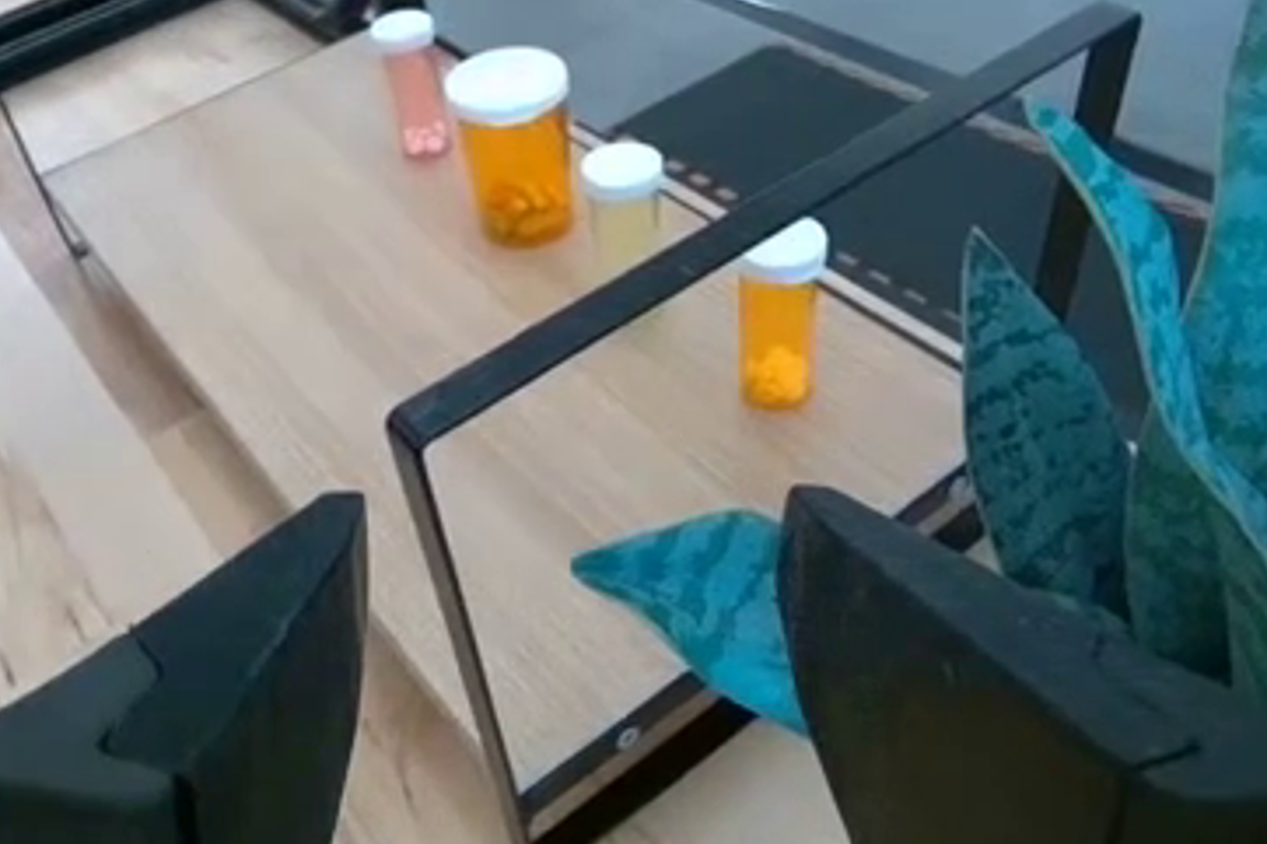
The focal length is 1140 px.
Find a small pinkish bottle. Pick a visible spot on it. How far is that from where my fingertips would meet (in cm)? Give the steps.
Where the fingertips would meet: at (583, 539), depth ≈ 10.9 cm
Small pinkish bottle: at (407, 26), depth ≈ 48.0 cm
Forward = object depth - fingertip depth = 48.0 - 10.9 = 37.1 cm
Right of the fingertips ≈ -3.8 cm
Down from the fingertips ≈ -15.3 cm
Distance = sqrt(forward^2 + right^2 + down^2) = sqrt(37.1^2 + (-3.8)^2 + (-15.3)^2) = 40.3 cm
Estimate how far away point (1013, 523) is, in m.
0.196
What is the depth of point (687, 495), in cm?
34.6
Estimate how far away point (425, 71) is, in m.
0.489
